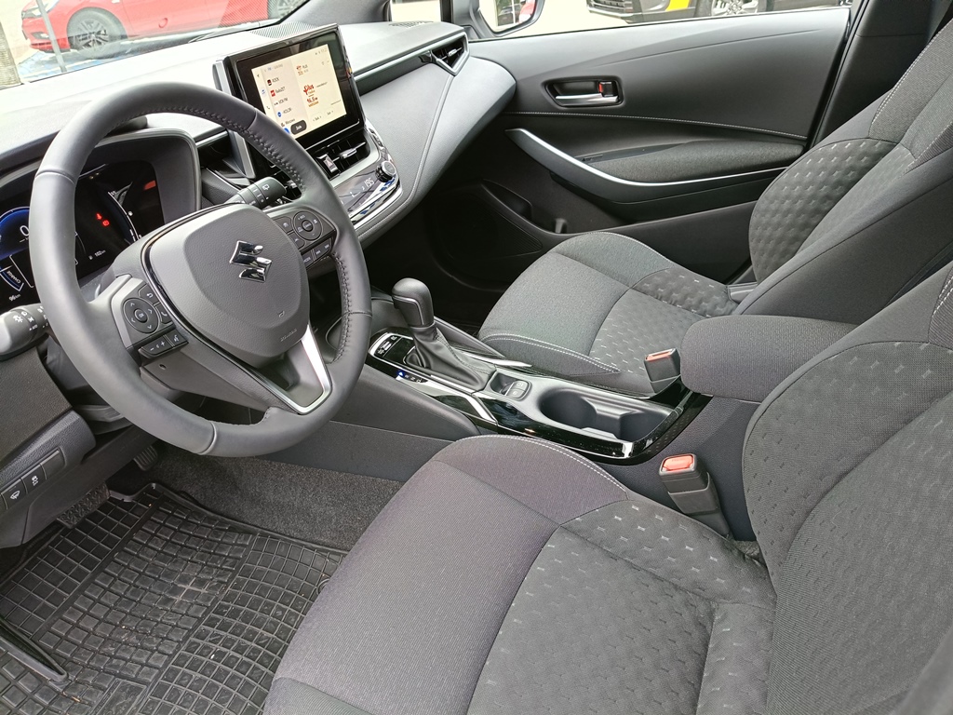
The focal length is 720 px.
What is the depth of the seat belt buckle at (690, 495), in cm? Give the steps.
Endpoints: (682, 454), (725, 536)
Physical size ≈ 11.9 cm
Apparent size = √((725 − 682)² + (536 − 454)²) = 93 px
Depth = focal length × physical size ÷ apparent size = 720 × 11.9 ÷ 93 = 92.1 cm
